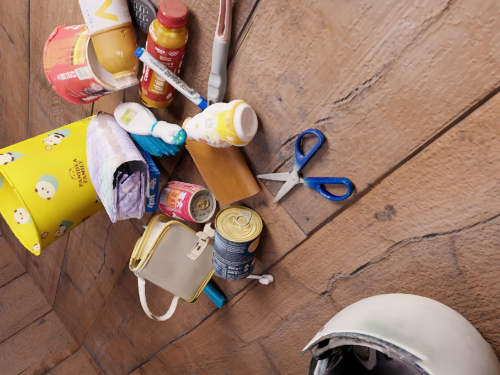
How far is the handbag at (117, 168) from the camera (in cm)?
90.7
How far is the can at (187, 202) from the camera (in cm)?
90.3
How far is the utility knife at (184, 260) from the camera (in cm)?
106.1
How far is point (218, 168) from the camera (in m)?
0.785
